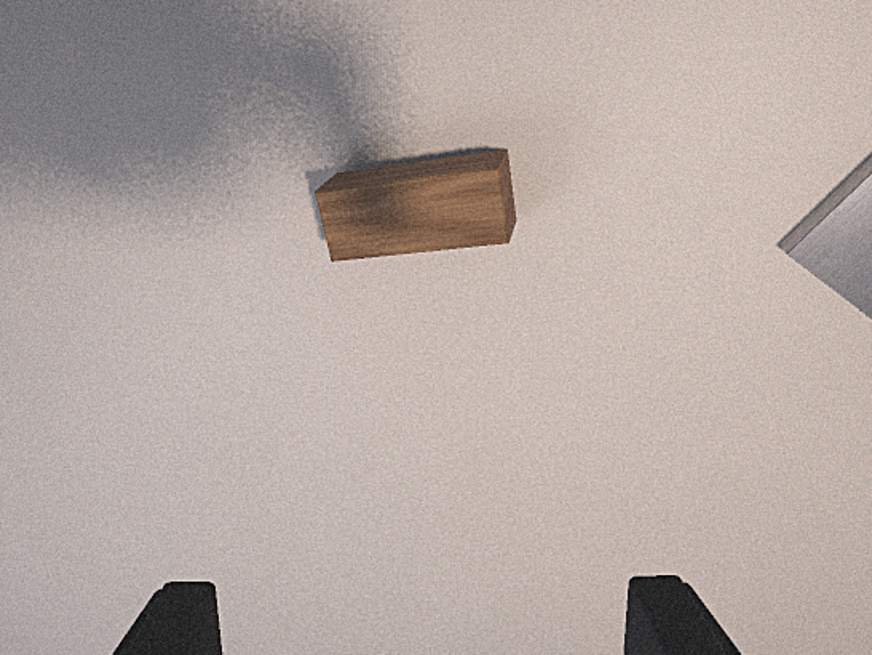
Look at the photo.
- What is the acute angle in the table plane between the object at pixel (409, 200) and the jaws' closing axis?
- 9 deg
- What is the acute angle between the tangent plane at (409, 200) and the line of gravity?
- 90 deg
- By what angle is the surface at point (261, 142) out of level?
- 0 deg
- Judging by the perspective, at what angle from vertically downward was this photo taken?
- 28 deg
